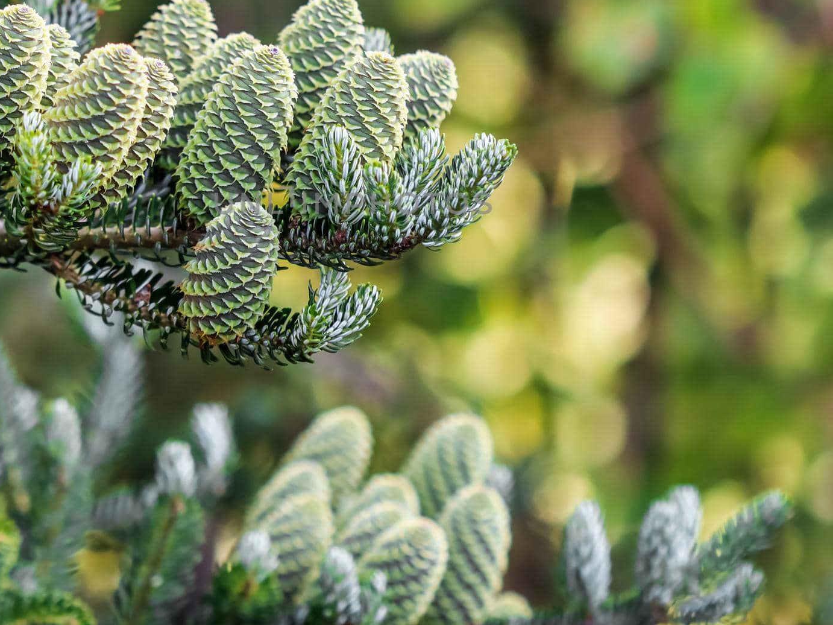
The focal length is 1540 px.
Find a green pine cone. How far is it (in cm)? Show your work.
Pixel: (238, 135)
Opposite edges: (198, 216), (278, 50)
Apparent size = √((278 − 198)² + (216 − 50)²) = 184 px
Real size ≈ 5.5 cm
Distance from the camera = focal length × real size ÷ apparent size = 1540 × 5.5 ÷ 184 = 46.0 cm
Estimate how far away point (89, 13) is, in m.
0.492
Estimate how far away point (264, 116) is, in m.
0.456
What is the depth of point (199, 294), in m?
0.450
